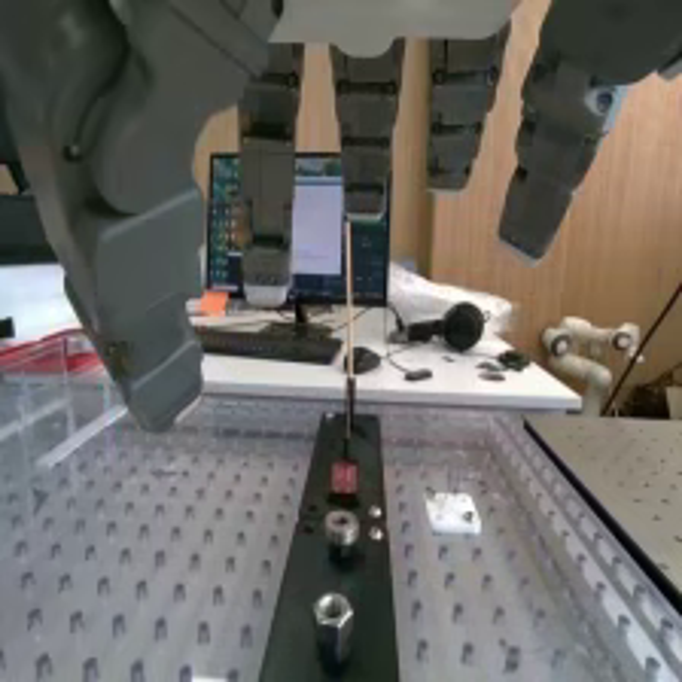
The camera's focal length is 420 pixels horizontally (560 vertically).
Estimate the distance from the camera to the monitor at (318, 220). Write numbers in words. one hundred nineteen centimetres
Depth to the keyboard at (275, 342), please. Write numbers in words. one hundred nine centimetres
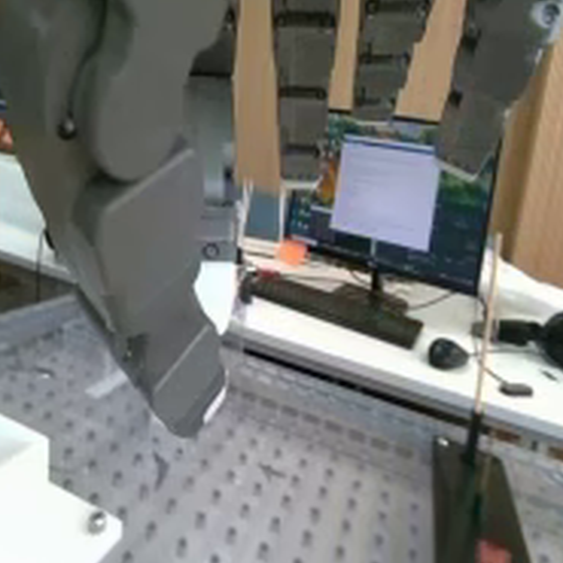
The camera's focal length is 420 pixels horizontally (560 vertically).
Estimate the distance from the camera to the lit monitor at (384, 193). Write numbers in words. one hundred thirteen centimetres
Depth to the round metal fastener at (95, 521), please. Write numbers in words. twenty-seven centimetres
